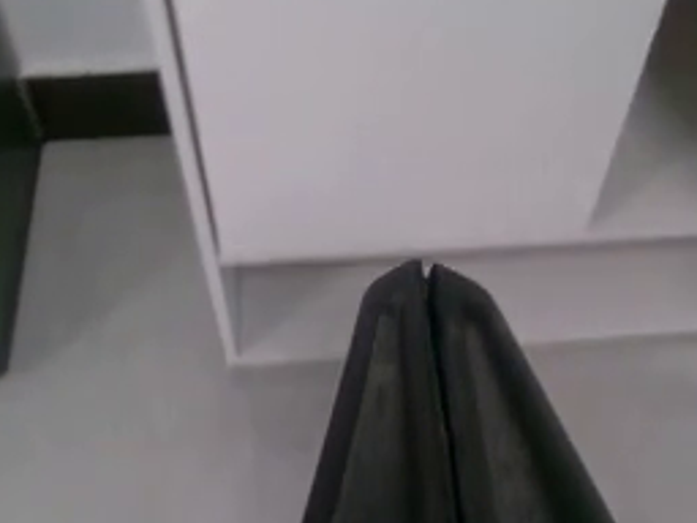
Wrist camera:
(1) Compute the depth of the point at (178, 488) in camera coordinates.
A: 0.644 metres B: 0.906 metres
Solution: A
(2) Compute the depth of the point at (191, 96) in camera coordinates.
A: 1.409 metres B: 2.411 metres C: 0.481 metres D: 0.823 metres
Solution: C
(3) Compute the depth of the point at (17, 23) in camera coordinates.
A: 1.653 metres B: 0.768 metres
Solution: B
(4) Compute the depth of the point at (93, 404) in camera coordinates.
A: 0.687 metres B: 1.087 metres
Solution: A
(5) Compute the depth of the point at (499, 88) in camera coordinates.
A: 0.310 metres B: 0.194 metres C: 0.495 metres
Solution: C
(6) Compute the depth of the point at (85, 83) in camera coordinates.
A: 0.815 metres B: 1.469 metres
Solution: A
(7) Work out how far the point at (148, 388) is from the camera's viewpoint.
A: 0.696 metres B: 0.424 metres C: 1.143 metres
Solution: A
(8) Roughly how far is the point at (17, 23) from the point at (85, 83) in the actual scene?
A: 0.161 metres B: 0.076 metres
Solution: B
